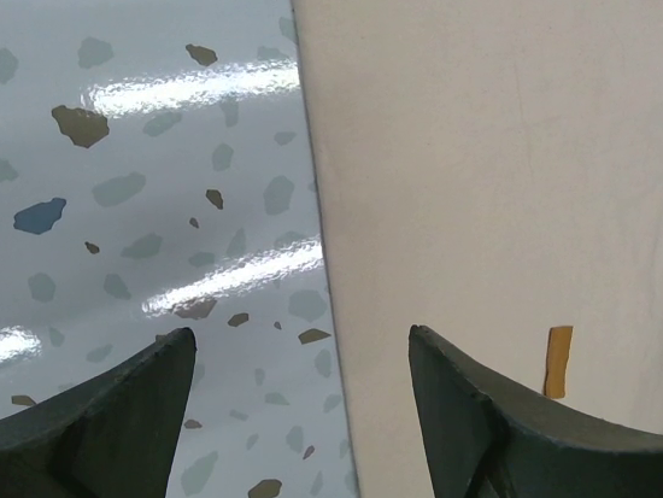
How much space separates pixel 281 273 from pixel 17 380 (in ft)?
0.389

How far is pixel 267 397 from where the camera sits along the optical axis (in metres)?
0.240

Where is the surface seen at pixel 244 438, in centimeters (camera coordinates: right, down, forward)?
(-4.5, 9.7, 23.9)

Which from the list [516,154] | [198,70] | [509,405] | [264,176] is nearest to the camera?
[509,405]

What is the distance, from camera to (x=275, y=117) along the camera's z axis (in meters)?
0.213

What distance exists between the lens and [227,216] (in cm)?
21.2

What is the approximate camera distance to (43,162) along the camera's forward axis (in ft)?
0.576

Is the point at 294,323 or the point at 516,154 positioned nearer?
the point at 294,323

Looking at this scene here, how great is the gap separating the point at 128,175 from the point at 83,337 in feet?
0.230

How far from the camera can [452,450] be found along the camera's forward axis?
103mm

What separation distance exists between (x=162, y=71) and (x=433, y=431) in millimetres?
166

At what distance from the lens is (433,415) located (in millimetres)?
119

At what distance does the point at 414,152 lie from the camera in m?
0.249

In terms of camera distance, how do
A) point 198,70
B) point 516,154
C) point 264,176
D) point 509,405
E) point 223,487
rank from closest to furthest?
1. point 509,405
2. point 198,70
3. point 264,176
4. point 223,487
5. point 516,154

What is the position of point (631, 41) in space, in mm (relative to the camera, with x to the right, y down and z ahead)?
(197, -136, 308)

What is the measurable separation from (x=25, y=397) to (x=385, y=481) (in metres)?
0.204

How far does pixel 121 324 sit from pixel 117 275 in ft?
0.072

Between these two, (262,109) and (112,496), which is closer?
(112,496)

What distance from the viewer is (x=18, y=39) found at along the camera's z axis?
165 mm

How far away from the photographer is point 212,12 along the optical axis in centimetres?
19.2

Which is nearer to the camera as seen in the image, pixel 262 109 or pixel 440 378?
pixel 440 378

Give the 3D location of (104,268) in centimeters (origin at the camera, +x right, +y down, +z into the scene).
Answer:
(-9.4, 0.8, 19.3)

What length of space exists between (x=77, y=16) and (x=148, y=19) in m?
0.025
